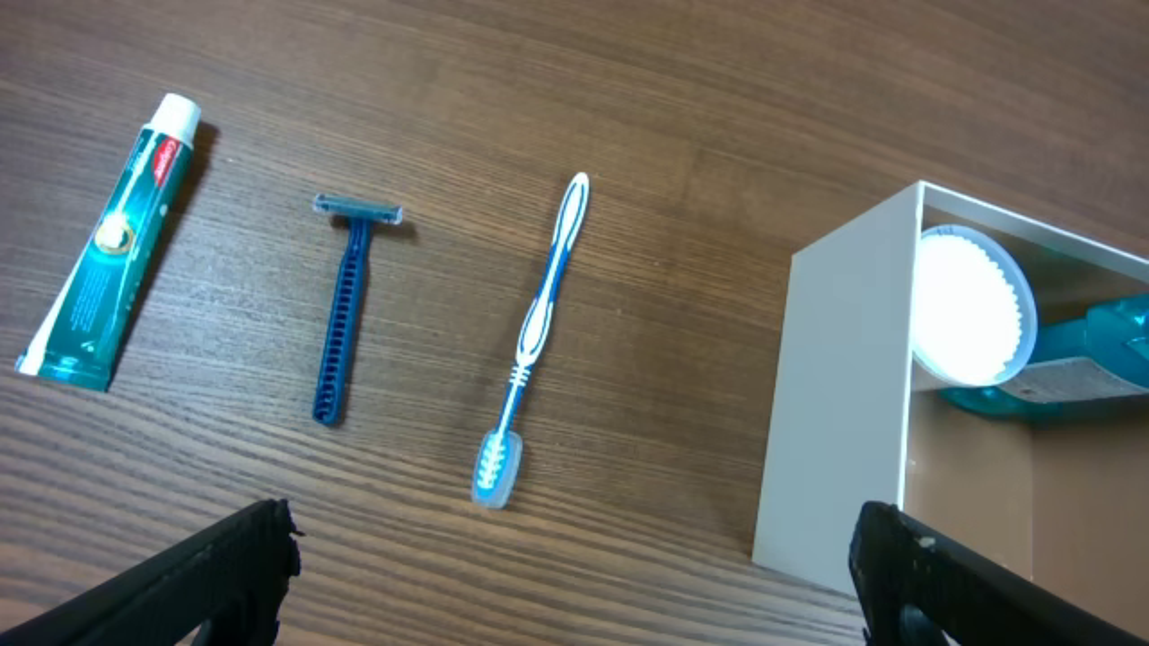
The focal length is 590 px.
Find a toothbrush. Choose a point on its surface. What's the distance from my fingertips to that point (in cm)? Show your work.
Where the fingertips would meet: at (569, 531), depth ≈ 9.5 cm
Toothbrush: at (537, 341), depth ≈ 30.0 cm
Forward = object depth - fingertip depth = 30.0 - 9.5 = 20.5 cm
Right of the fingertips ≈ -1.8 cm
Down from the fingertips ≈ -2.5 cm
Total distance = √(forward² + right² + down²) = √(20.5² + (-1.8)² + (-2.5)²) = 20.7 cm
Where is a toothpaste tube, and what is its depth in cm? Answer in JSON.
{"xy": [110, 243], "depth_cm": 26.4}
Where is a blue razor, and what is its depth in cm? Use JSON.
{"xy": [345, 307], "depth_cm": 28.8}
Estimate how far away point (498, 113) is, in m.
0.34
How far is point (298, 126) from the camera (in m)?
0.31
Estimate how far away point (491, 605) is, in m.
0.28
